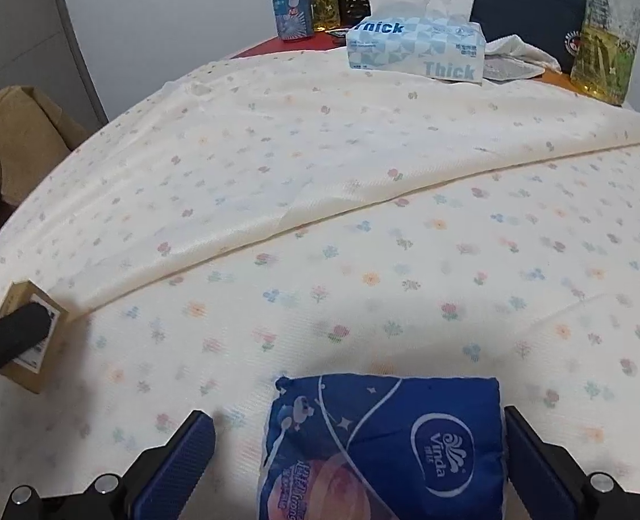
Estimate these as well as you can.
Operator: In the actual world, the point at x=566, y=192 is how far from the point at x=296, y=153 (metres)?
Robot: About 0.183 m.
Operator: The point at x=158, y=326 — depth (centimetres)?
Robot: About 15.2 cm from the camera.
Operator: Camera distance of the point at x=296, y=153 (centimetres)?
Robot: Roughly 23.3 cm from the viewpoint.
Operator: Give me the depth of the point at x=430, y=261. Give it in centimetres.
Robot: Looks like 15.6 cm.
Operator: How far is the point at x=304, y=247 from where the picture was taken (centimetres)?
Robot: The camera is 17.1 cm from the point at x=304, y=247.
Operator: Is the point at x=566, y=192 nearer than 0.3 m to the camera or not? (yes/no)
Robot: yes
